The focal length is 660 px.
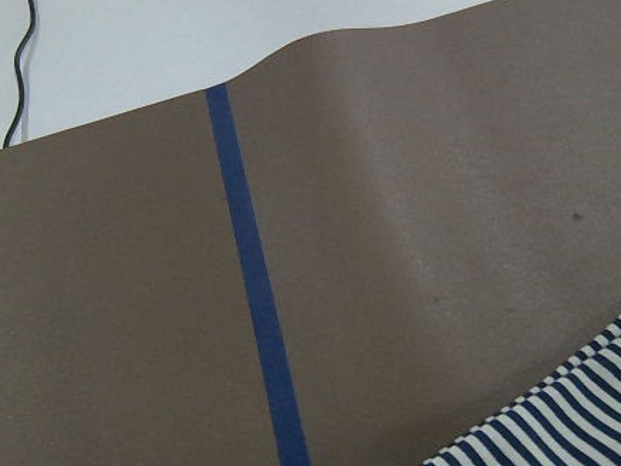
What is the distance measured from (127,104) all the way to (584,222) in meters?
0.33

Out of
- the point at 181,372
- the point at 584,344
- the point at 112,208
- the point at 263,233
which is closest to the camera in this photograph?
the point at 584,344

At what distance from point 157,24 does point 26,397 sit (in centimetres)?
32.8

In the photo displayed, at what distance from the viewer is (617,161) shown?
254 mm

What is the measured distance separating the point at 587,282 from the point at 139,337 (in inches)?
6.53

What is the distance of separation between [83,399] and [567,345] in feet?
0.57

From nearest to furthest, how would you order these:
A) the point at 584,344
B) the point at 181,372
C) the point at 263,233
the point at 584,344 < the point at 181,372 < the point at 263,233

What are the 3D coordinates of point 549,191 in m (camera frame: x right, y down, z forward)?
(0.090, -0.016, 0.253)

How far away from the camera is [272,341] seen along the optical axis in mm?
241

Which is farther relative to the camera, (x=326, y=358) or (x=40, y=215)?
(x=40, y=215)

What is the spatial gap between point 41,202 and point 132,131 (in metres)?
0.05

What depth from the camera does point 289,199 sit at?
0.890 feet

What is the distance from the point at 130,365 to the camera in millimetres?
247

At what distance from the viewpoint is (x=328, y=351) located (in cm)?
23.6

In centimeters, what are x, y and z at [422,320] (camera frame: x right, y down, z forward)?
(4.0, 3.1, 23.5)

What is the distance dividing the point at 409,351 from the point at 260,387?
0.06 m

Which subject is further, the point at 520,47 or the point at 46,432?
the point at 520,47

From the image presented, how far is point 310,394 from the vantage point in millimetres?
229

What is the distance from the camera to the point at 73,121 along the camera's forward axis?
46.1cm

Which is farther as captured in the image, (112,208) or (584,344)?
(112,208)

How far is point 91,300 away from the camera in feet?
0.87

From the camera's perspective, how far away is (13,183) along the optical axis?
303 mm

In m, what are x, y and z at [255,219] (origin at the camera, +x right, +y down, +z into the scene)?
(-0.023, -0.005, 0.269)
